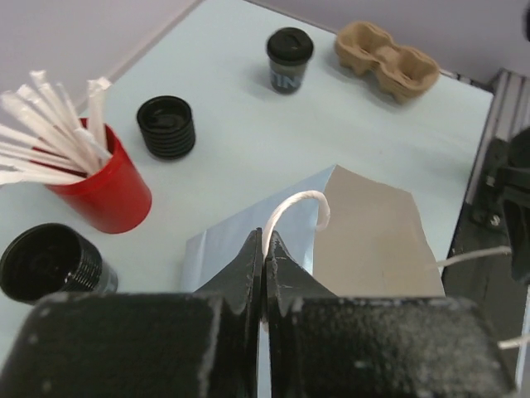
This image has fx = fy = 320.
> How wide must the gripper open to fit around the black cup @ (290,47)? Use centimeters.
Looks like 6.9 centimeters.
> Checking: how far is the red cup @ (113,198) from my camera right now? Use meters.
Looks like 0.433 meters.
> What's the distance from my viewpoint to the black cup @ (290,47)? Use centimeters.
Maybe 57.2 centimeters.
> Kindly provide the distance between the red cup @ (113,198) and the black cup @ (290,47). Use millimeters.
Around 392 millimeters, point to point.
